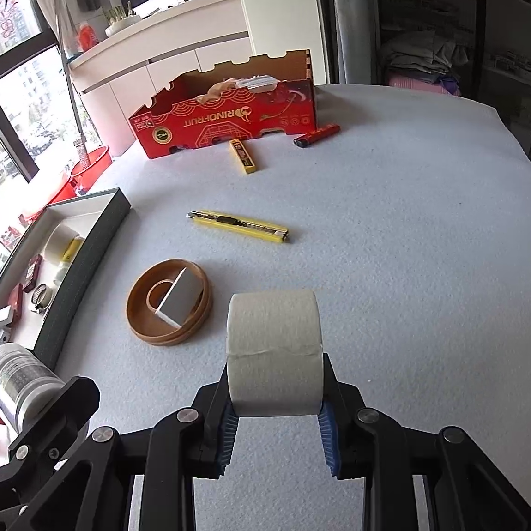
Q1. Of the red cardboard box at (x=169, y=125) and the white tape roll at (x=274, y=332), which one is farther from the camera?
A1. The farther one is the red cardboard box.

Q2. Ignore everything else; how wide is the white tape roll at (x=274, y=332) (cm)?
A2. Best guess: 3.0 cm.

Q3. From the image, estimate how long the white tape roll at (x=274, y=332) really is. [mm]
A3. 43 mm.

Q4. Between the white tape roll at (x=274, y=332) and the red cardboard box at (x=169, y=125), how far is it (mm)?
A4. I get 421 mm.

